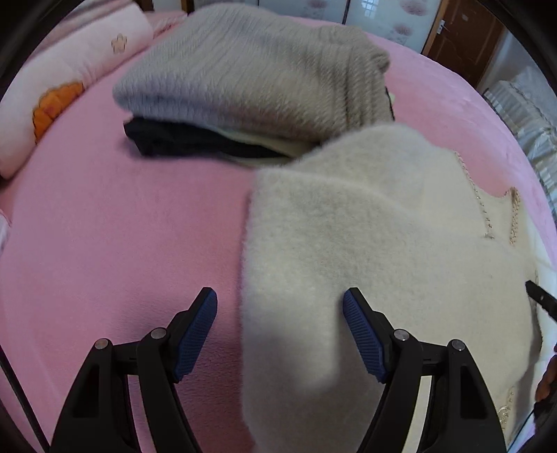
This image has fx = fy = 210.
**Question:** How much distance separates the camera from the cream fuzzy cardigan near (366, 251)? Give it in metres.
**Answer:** around 0.112 metres

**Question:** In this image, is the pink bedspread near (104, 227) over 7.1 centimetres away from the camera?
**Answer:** yes

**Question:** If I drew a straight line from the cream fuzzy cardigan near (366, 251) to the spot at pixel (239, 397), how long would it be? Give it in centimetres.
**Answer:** around 11.1 centimetres

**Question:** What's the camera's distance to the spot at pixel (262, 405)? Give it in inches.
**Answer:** around 3.4 inches

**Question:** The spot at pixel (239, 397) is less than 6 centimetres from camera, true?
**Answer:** no

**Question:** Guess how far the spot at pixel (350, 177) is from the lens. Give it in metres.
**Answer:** around 0.124 metres

